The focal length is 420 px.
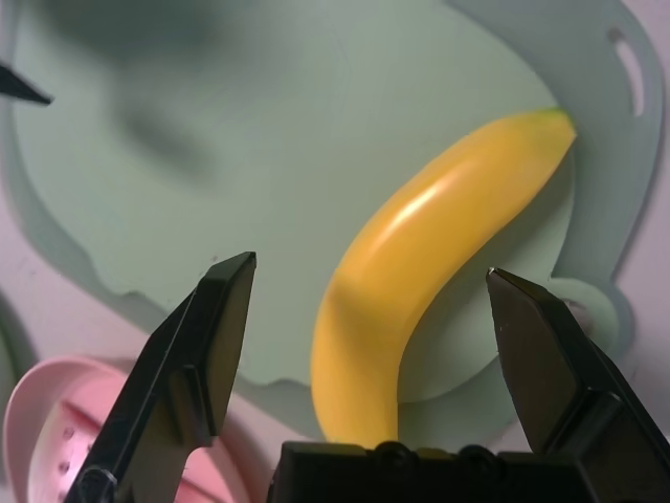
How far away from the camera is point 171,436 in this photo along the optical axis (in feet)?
0.254

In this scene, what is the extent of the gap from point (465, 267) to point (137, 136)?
18.6cm

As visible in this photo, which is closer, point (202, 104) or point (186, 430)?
point (186, 430)

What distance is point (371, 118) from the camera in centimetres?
17.1

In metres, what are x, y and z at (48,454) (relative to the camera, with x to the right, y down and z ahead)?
(-0.196, 0.138, 0.283)

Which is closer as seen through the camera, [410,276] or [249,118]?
[410,276]

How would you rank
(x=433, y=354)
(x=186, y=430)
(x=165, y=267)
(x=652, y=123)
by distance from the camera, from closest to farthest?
(x=186, y=430) → (x=652, y=123) → (x=433, y=354) → (x=165, y=267)

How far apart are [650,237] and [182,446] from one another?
152mm

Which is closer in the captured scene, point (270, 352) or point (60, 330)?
point (270, 352)

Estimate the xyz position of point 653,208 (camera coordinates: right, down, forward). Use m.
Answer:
(0.104, -0.015, 0.133)

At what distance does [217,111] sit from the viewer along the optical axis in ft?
0.665

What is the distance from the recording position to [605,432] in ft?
0.250

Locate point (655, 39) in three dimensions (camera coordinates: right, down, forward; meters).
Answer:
(0.099, -0.066, 0.126)

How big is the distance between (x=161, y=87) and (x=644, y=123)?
0.694ft

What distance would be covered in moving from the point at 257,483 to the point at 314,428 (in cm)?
6.0

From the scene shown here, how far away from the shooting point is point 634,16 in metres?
0.127

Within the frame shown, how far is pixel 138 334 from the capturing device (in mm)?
252

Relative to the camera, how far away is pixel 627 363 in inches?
5.68

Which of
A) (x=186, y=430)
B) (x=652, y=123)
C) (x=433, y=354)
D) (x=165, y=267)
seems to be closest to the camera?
(x=186, y=430)

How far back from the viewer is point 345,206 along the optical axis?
0.182 metres

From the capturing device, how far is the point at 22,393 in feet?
0.877

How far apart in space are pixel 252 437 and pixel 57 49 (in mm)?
253

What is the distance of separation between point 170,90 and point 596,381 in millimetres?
219
